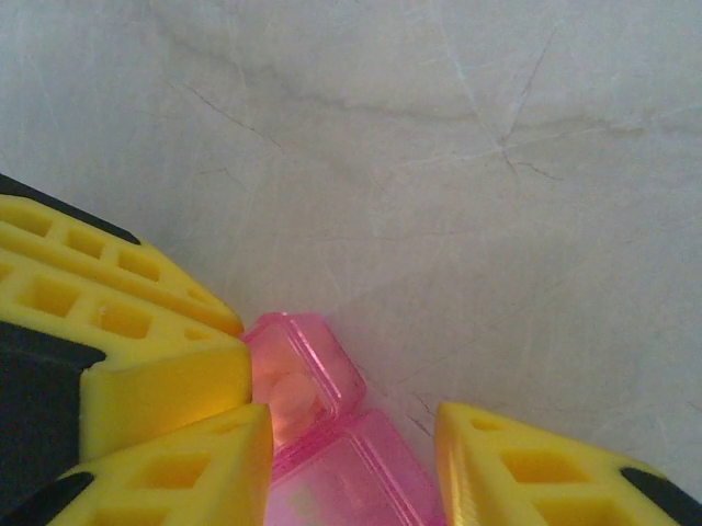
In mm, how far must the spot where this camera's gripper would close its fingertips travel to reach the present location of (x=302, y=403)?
17

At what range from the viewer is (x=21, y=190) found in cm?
10.4

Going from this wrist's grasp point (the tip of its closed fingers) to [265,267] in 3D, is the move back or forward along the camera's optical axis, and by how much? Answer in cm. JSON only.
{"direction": "forward", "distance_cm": 3.0}

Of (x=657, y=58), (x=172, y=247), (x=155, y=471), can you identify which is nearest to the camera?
(x=155, y=471)

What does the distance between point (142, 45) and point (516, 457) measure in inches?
6.33

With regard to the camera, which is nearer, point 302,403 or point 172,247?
point 302,403

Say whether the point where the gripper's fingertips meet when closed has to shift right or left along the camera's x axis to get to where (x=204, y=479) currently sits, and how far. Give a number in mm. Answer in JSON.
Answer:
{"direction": "left", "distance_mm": 22}

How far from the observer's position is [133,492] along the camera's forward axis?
0.059m

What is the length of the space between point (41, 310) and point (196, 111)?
0.256 ft

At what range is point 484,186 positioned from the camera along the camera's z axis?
0.102m

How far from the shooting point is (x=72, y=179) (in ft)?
0.502

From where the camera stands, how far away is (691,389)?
86mm

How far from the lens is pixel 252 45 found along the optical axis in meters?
0.127

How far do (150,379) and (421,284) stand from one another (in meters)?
0.063

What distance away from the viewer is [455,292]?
0.103 meters

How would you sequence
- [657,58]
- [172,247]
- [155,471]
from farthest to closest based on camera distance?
[172,247]
[657,58]
[155,471]

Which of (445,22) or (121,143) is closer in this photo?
(445,22)

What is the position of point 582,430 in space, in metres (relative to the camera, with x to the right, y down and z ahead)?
(0.051, 0.036, 0.092)

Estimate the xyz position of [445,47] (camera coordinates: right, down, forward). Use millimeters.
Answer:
(25, -54, 106)

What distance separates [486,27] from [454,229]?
0.049 m

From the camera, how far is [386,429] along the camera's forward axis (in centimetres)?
10.6

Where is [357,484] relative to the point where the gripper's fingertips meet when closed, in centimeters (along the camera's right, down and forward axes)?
(0.1, 1.6, 0.6)

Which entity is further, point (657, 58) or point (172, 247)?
point (172, 247)

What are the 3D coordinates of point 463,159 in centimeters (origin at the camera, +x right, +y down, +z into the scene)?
(2.8, -2.5, 10.4)

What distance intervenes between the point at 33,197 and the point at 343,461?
0.322ft

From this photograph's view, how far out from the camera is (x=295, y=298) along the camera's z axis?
119mm
